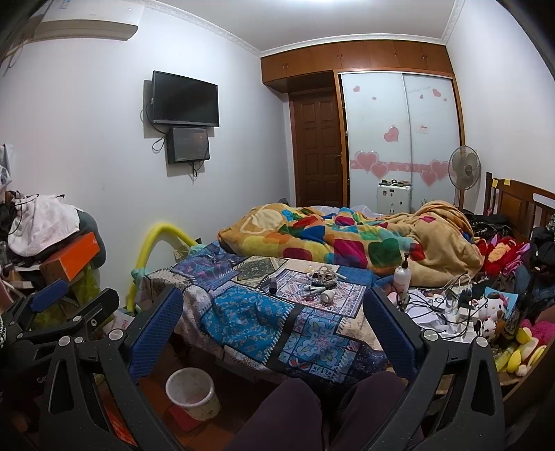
Question: Which lies at the greater depth: pixel (203, 365) or the bin near (192, 391)? Reply in plain English.
Answer: Pixel (203, 365), it's more distant.

Question: Which lies at the greater depth: pixel (433, 197) or pixel (184, 131)? Reply in plain English.
Answer: Pixel (433, 197), it's more distant.

Question: Which lies at the greater depth: pixel (195, 160) or pixel (390, 146)? Reply in plain English.
Answer: Pixel (390, 146), it's more distant.

Question: Which lies at the greater depth: pixel (258, 322) or pixel (160, 283)? Reply in plain English.
Answer: Pixel (160, 283), it's more distant.

Question: What's the straight distance from pixel (390, 146) over to the bin near (192, 391)? (Unit: inches) No need to be exact. Reply in plain English.
Answer: approx 106 inches

